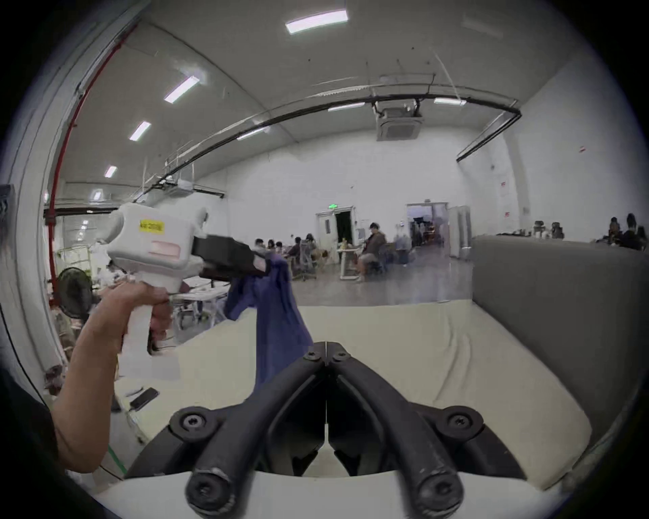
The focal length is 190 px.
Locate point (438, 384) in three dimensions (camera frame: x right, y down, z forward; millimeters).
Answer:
(425, 463, 533)

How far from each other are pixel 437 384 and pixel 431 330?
0.456m

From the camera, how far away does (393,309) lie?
1.372 metres

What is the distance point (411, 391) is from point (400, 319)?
661mm

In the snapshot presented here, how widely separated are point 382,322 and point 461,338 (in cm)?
51.1

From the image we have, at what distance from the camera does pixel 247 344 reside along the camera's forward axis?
1.028 m

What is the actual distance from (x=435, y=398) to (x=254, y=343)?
0.982 m

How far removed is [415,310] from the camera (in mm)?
1276

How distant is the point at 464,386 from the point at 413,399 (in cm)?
20.6

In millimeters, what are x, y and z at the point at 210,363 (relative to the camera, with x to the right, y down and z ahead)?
(-600, 543, 802)

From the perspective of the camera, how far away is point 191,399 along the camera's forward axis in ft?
1.713

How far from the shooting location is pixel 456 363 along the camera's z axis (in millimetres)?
613

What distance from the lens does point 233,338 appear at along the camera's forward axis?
1.098 m

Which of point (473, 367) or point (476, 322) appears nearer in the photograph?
point (473, 367)

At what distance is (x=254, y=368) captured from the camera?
0.787 metres

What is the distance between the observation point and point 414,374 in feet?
2.061

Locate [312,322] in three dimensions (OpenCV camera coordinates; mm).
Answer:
(-81, 441, 1298)

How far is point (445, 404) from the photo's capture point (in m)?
0.431

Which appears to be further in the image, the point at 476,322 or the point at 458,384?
the point at 476,322

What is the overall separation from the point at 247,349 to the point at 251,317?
0.537 m
